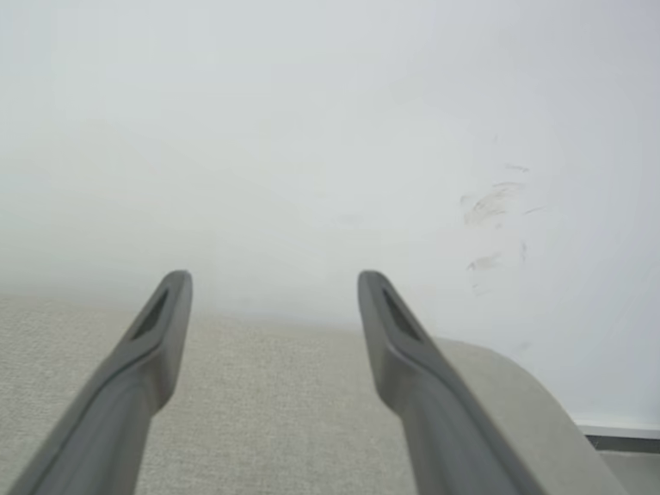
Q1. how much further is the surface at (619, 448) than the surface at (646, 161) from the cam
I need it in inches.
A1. about 9.2 inches

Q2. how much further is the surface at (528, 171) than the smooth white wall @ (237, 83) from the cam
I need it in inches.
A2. about 3.4 inches

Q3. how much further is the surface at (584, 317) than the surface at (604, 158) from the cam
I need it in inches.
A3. about 4.2 inches

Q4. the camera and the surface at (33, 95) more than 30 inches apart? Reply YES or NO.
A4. NO

